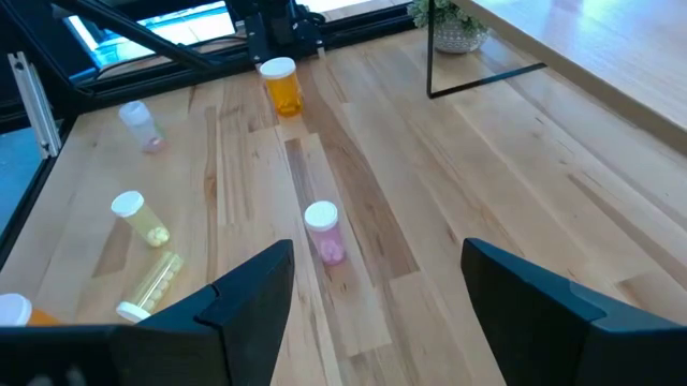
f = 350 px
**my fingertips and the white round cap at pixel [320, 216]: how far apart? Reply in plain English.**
Straight-line range from the fingertips to the white round cap at pixel [320, 216]: 169 mm.

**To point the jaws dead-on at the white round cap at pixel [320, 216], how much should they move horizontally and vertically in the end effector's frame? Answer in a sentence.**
It's 35 mm to the left and 58 mm down in the gripper's frame.

